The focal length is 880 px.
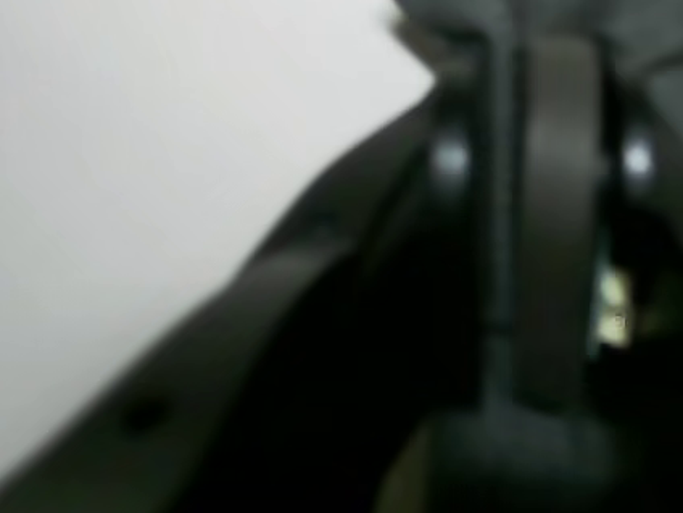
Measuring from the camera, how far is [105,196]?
0.449 feet

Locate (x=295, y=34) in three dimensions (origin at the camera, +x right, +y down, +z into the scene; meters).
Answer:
(-0.006, -0.031, 0.125)

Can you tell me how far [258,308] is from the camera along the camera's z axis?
8.0 cm

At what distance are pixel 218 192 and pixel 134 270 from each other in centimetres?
1.7

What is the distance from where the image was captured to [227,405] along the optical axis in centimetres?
7.0

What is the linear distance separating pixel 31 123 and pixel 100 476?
0.084m

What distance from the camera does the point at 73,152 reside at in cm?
13.6

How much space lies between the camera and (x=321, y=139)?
12.8 cm

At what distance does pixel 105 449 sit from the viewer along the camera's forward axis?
2.66 inches

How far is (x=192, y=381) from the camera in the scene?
0.238 ft

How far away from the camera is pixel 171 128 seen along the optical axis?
0.132 m

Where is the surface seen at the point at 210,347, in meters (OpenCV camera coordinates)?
(-0.010, 0.007, 0.076)

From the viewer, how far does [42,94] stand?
0.443 feet

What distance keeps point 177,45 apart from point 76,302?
41 mm

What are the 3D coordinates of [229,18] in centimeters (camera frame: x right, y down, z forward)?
(-1.5, -3.4, 12.6)
